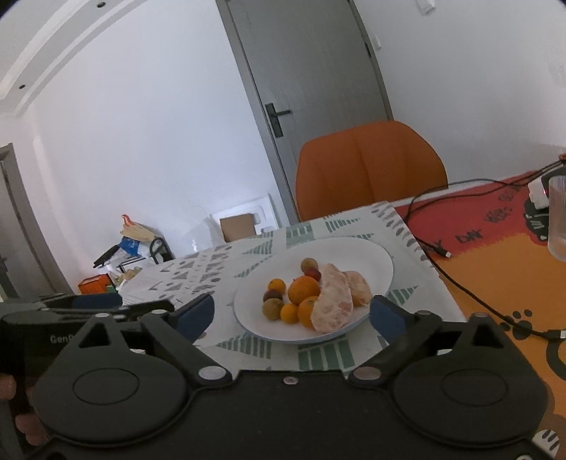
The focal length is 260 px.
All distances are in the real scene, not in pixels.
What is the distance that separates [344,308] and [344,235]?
0.23 metres

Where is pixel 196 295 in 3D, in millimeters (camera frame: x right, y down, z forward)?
(-162, 105, 427)

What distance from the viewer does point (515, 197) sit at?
39.8 centimetres

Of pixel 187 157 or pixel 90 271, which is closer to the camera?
pixel 187 157

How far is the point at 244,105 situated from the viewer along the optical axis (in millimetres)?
1591

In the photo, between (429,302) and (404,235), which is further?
(404,235)

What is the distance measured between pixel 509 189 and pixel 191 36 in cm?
198.5

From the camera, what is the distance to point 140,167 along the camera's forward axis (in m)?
1.77

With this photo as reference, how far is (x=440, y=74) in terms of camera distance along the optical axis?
82.8 cm

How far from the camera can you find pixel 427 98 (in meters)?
1.04

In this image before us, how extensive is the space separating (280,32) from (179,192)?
1.35m

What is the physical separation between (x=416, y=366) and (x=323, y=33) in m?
1.90

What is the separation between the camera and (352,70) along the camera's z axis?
1.47 meters

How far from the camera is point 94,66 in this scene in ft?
4.60

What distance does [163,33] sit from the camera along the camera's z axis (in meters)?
1.35

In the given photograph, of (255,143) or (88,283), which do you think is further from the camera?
(88,283)

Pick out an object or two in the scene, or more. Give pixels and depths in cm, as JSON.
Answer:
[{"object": "white plate", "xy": [382, 262], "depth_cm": 32.0}]

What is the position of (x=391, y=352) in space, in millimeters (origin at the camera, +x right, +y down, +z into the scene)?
(28, 33, 64)
